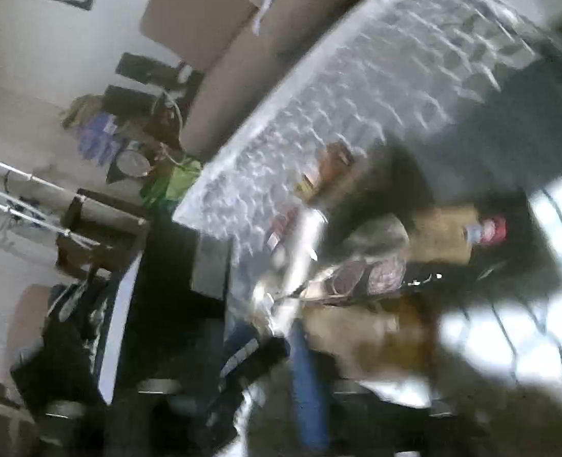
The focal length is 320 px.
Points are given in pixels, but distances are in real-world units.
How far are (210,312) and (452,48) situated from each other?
38.7cm

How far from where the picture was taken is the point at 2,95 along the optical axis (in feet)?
5.05

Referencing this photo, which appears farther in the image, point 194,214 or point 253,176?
point 194,214

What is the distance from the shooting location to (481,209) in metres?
0.17

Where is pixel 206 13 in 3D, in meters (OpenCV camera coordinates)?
(-0.330, -1.042, 1.229)

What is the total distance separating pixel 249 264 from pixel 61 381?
0.902 ft

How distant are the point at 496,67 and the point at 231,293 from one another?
37.4 cm

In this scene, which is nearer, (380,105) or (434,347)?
(434,347)

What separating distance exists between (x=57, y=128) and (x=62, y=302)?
4.636 ft

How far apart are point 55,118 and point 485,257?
2543mm

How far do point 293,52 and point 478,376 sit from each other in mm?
993

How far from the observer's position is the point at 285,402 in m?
0.24

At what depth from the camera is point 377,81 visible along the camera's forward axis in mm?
297

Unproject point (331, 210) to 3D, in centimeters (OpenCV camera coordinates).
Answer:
(3.6, -1.3, 22.3)

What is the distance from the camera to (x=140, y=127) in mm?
1838

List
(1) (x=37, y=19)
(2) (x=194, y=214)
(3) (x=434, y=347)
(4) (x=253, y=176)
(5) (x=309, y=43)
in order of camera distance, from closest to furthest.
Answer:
(3) (x=434, y=347) < (4) (x=253, y=176) < (2) (x=194, y=214) < (5) (x=309, y=43) < (1) (x=37, y=19)

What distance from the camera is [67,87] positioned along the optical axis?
1718 millimetres

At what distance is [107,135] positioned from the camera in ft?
5.85

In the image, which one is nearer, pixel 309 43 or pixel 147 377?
pixel 147 377

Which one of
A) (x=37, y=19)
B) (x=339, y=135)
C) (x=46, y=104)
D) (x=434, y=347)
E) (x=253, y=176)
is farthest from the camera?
(x=46, y=104)

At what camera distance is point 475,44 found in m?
0.20

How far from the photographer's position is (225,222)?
19.44 inches

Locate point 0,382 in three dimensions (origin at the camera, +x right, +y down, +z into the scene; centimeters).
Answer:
(-148.4, 81.3, 101.9)
